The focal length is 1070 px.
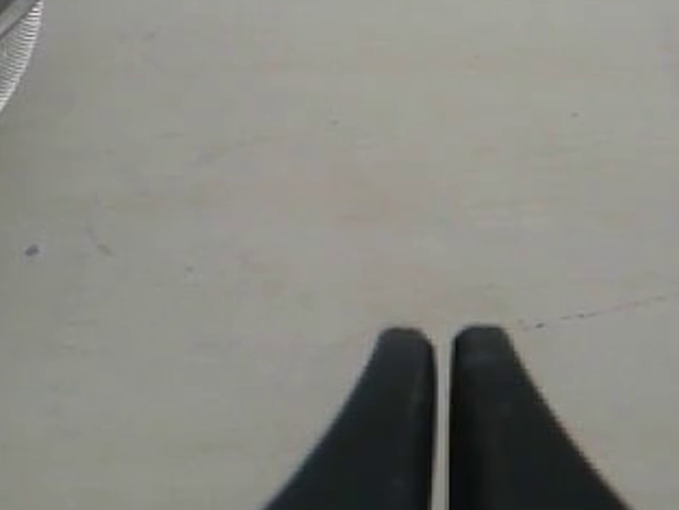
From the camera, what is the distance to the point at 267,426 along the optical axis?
1.012 ft

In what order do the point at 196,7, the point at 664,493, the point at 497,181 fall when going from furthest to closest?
1. the point at 196,7
2. the point at 497,181
3. the point at 664,493

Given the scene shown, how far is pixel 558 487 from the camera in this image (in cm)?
8.3

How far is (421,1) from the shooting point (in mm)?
482

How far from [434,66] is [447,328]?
14.9 centimetres

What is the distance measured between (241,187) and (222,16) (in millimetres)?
125

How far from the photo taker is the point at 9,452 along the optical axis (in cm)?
31.0

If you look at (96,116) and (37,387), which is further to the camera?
(96,116)

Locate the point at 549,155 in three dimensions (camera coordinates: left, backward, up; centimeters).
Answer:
(-7.8, -39.0, 3.6)

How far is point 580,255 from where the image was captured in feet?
1.14

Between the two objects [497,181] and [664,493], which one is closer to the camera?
[664,493]

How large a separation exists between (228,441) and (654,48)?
25.0 cm

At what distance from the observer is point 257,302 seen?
13.56 inches

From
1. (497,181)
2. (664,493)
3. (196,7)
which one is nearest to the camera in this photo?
(664,493)

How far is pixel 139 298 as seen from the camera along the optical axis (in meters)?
0.35

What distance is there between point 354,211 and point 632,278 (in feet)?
0.32

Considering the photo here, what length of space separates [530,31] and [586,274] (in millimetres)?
154

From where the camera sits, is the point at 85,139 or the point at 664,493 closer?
the point at 664,493

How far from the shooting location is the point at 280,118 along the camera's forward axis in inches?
16.47

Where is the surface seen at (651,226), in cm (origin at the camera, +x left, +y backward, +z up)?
(-10.6, -35.7, 0.9)

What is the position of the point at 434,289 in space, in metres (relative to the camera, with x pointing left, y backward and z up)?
(-0.030, -0.342, -0.011)

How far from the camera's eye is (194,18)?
18.94 inches

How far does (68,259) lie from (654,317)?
0.19 meters
